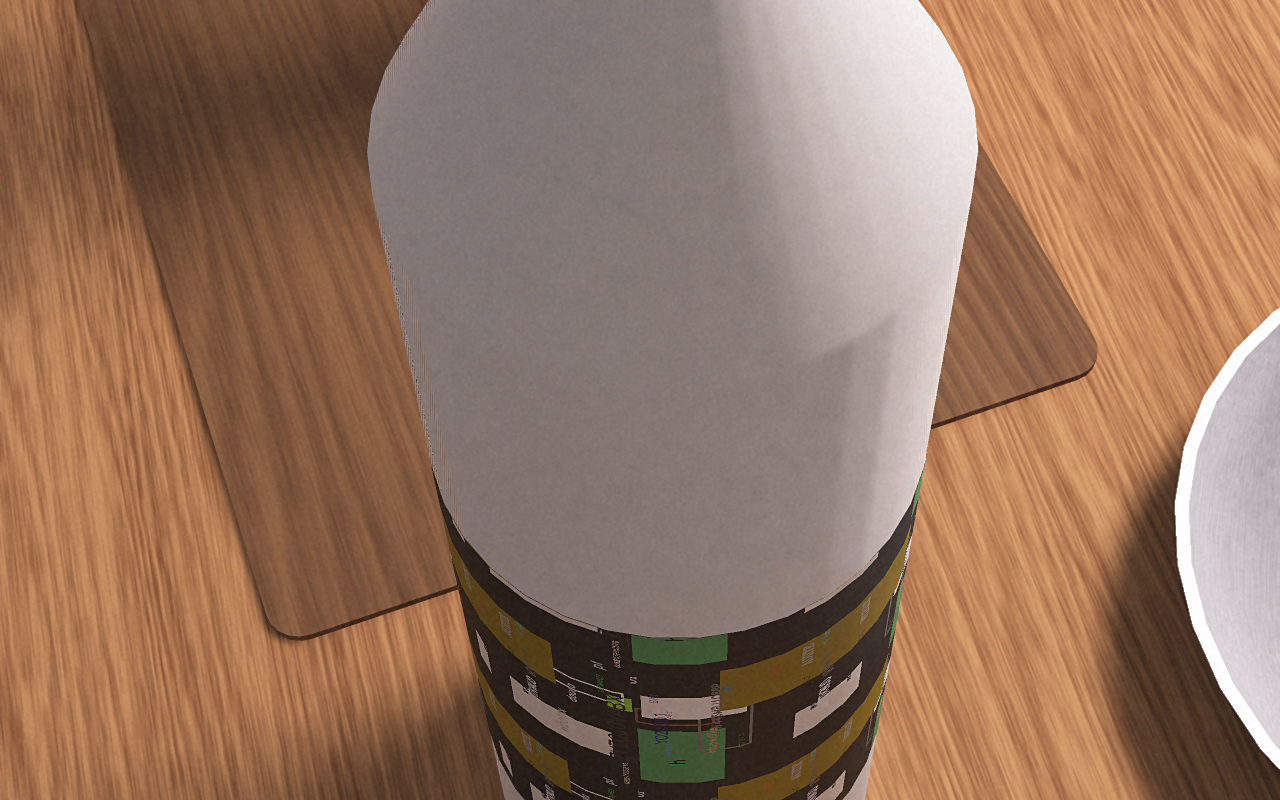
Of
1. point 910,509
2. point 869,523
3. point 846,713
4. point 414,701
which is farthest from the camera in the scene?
point 414,701

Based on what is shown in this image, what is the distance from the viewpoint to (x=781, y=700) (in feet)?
1.236

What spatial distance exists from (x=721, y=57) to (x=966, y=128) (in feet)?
0.177

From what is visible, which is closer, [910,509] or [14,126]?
[910,509]

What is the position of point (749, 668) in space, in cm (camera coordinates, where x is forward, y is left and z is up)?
(36.0, -1.9, -4.6)

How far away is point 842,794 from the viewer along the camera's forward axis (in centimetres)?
44.8

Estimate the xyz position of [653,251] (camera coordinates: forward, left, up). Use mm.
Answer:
(271, -2, 19)

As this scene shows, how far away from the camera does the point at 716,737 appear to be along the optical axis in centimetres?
38.3

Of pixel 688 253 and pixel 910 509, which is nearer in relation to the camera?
pixel 688 253

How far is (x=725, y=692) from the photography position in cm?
36.7

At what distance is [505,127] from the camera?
0.887 ft

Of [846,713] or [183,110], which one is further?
[183,110]

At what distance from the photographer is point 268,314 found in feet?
1.864

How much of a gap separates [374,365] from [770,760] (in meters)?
0.201

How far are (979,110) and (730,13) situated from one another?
1.177ft

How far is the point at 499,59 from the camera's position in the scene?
268 millimetres

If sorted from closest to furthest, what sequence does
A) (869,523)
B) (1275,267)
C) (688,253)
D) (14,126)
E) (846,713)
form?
1. (688,253)
2. (869,523)
3. (846,713)
4. (1275,267)
5. (14,126)

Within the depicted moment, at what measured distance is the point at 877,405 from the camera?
0.306m

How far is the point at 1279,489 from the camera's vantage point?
20.45 inches

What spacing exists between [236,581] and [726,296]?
11.18 inches

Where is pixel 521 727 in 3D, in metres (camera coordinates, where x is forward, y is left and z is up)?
(0.411, 0.023, -0.064)

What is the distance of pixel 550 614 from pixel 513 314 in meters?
0.085

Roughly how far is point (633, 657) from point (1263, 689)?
195mm
